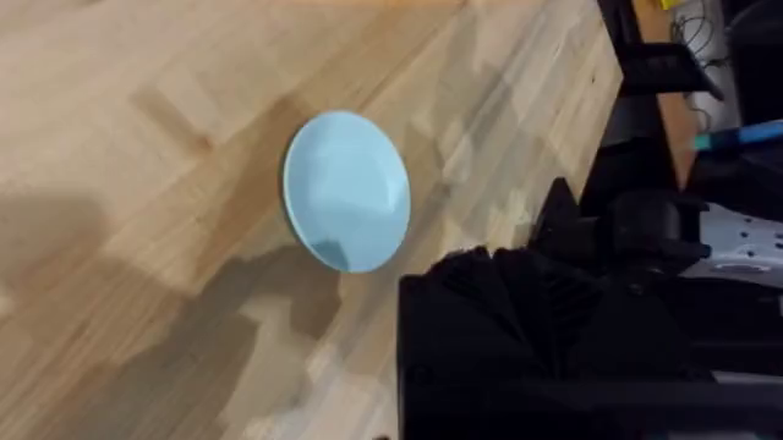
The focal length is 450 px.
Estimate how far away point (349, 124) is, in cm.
31.9
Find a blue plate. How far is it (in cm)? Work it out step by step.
Position in the image: (346, 191)
Edges: (346, 111), (346, 271)
Size in the image = 271 − 111 = 160 px
Real size ≈ 11.3 cm
Depth = focal length × real size / size in the image = 450 × 11.3 / 160 = 31.8 cm
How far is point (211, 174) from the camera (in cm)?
25.0
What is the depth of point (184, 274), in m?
0.233
